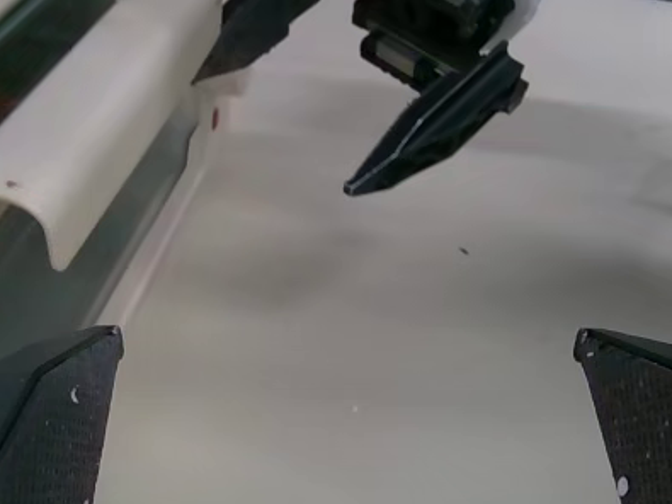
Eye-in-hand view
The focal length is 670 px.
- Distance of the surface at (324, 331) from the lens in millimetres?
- about 327mm
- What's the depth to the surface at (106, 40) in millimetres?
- about 203mm
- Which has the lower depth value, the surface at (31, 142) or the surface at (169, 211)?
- the surface at (31, 142)
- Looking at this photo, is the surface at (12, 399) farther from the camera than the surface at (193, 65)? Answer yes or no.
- no
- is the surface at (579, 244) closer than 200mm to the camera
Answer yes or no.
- no
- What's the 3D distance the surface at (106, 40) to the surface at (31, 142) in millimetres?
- about 51mm
